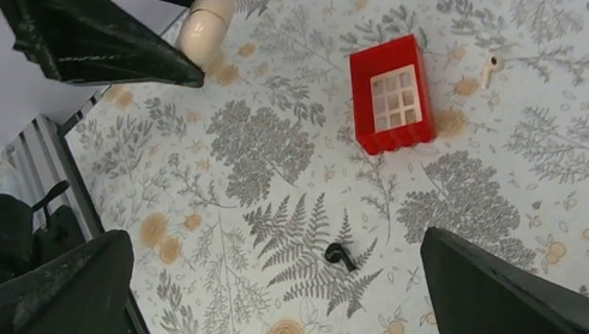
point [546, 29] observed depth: 459 millimeters
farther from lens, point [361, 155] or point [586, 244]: point [361, 155]
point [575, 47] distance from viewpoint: 440 millimeters
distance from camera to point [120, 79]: 293 millimeters
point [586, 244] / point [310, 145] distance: 256 millimeters
